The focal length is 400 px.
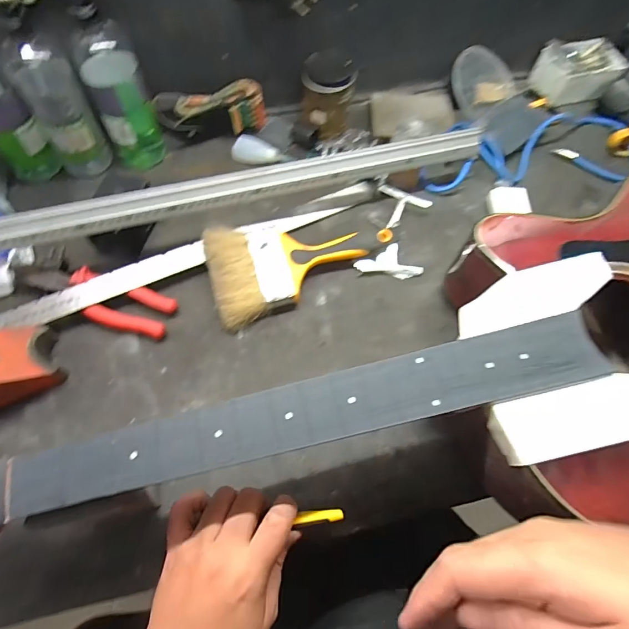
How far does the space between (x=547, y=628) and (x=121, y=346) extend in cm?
42.8

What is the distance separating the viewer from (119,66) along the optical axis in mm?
460

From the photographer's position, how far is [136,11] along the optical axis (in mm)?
438

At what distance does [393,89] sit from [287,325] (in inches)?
16.85

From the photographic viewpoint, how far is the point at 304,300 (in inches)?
18.78

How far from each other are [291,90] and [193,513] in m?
0.569

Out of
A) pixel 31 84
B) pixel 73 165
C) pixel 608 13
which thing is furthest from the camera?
pixel 608 13

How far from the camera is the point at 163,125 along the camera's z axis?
546 mm

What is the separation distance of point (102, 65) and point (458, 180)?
0.461 meters

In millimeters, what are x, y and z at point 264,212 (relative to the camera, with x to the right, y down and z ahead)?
(-69, -137, 537)

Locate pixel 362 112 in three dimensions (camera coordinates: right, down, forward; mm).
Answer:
(73, -314, 632)

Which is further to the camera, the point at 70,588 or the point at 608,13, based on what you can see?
the point at 608,13

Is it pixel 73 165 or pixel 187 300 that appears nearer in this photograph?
pixel 187 300

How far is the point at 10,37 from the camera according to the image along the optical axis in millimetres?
413

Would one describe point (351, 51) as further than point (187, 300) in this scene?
Yes

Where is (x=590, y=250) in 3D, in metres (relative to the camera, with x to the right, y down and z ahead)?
(0.255, -0.059, 0.384)

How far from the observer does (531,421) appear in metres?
0.315

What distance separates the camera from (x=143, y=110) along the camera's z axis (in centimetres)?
50.9

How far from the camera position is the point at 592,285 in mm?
369

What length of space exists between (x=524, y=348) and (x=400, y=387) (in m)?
0.111

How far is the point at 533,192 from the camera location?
572 mm

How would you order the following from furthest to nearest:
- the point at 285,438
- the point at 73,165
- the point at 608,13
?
1. the point at 608,13
2. the point at 73,165
3. the point at 285,438

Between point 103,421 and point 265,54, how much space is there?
512 mm
